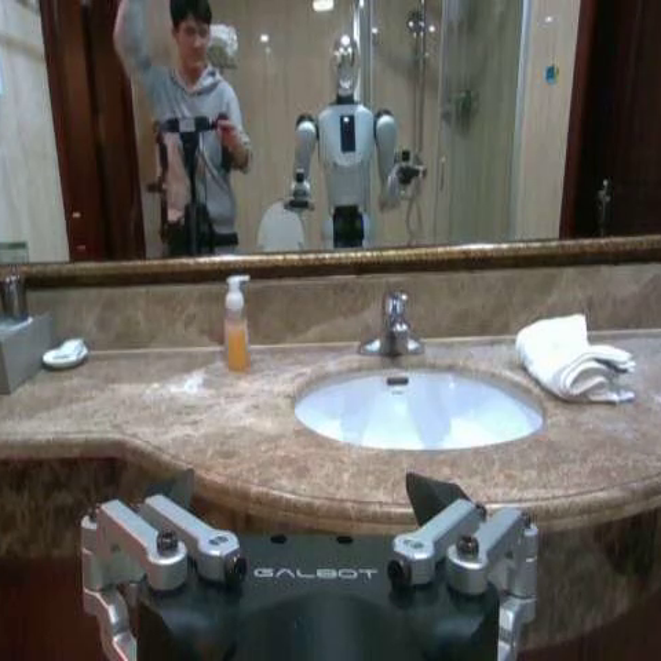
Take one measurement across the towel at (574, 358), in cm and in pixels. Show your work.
Actual size ≈ 13.6 cm
Opposite edges: (573, 399), (577, 314)
Size in the image = √((577 − 573)² + (399 − 314)²) = 85 px
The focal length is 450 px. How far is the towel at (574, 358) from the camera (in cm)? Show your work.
Distance = focal length × actual size / size in the image = 450 × 13.6 / 85 = 72.0 cm
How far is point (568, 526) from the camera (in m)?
0.49
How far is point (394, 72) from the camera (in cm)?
275.0
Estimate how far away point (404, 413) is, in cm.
68.7
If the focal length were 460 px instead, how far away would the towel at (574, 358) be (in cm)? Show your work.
Distance = focal length × actual size / size in the image = 460 × 13.6 / 85 = 73.6 cm
